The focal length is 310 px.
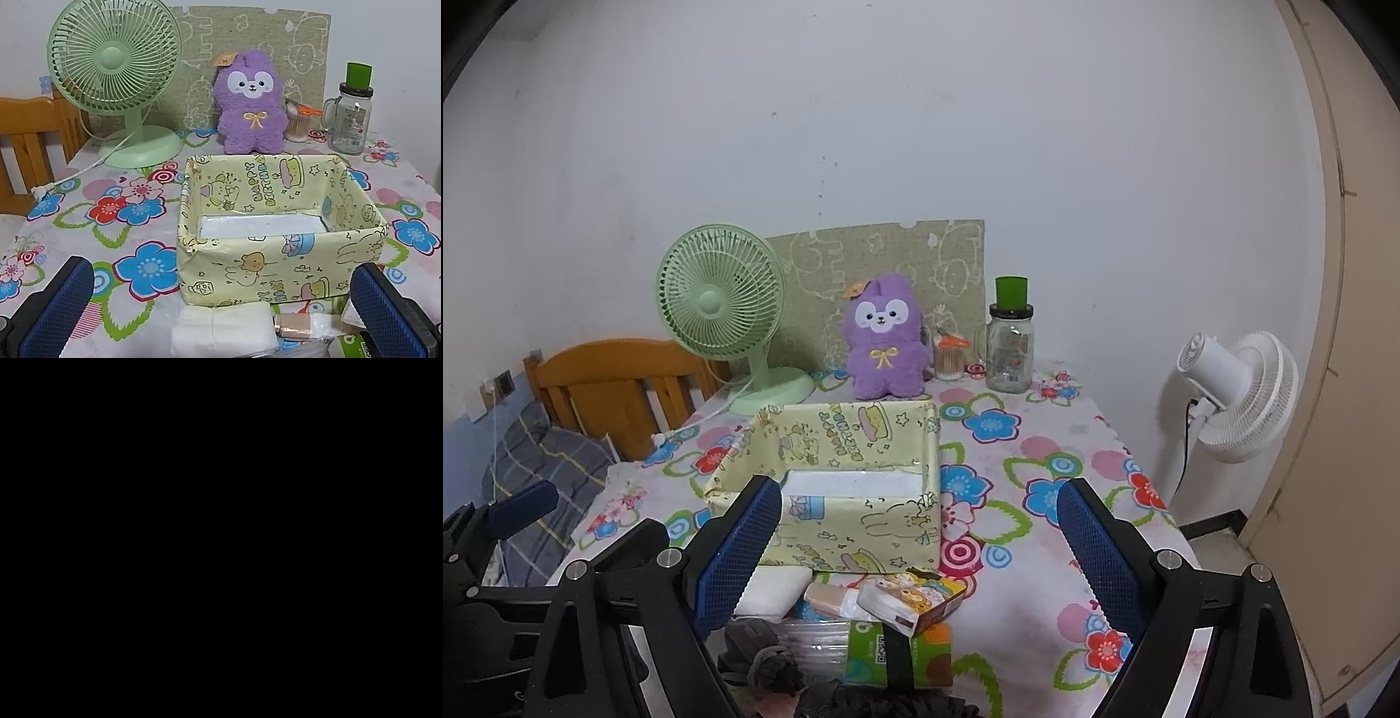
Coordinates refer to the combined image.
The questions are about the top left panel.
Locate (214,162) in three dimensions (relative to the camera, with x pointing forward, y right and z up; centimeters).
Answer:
(37.9, -0.8, 2.0)

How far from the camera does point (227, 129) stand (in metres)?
0.594

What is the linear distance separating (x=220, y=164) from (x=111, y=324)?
0.736 feet

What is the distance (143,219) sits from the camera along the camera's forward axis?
431 millimetres

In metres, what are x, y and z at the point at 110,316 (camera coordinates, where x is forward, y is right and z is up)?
(0.286, -0.114, -0.144)

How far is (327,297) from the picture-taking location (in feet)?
1.019

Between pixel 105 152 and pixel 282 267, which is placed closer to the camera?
pixel 282 267

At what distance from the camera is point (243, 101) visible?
58.3cm

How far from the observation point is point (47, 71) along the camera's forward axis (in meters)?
0.629

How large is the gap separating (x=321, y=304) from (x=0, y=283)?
385mm

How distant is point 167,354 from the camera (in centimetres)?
25.4

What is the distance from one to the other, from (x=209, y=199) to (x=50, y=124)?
499 millimetres

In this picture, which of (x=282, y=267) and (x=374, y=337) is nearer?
(x=374, y=337)

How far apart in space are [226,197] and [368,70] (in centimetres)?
39.6

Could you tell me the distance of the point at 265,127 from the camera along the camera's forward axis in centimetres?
58.5

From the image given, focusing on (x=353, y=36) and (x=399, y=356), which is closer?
(x=399, y=356)

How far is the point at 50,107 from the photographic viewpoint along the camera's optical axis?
636 mm
